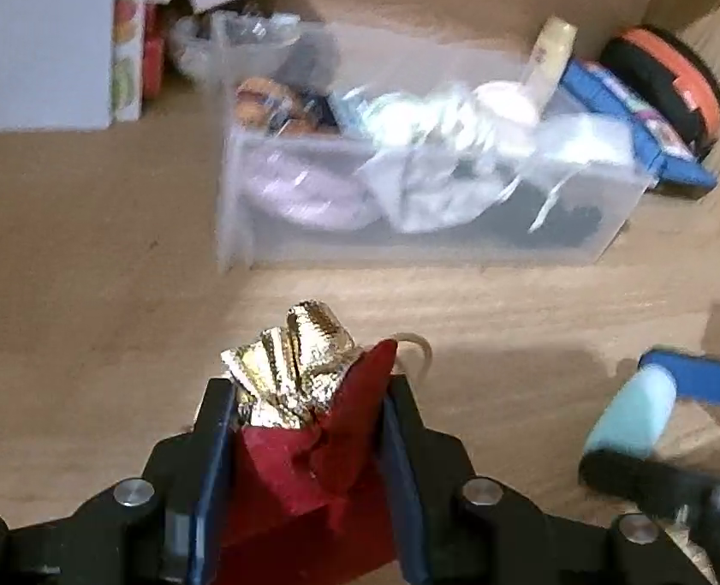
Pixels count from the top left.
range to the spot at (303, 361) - 114 millimetres
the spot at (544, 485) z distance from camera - 205 millimetres
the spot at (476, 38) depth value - 476 millimetres
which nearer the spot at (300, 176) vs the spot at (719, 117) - The spot at (300, 176)
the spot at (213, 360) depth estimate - 210 millimetres
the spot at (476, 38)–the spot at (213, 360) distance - 426 millimetres
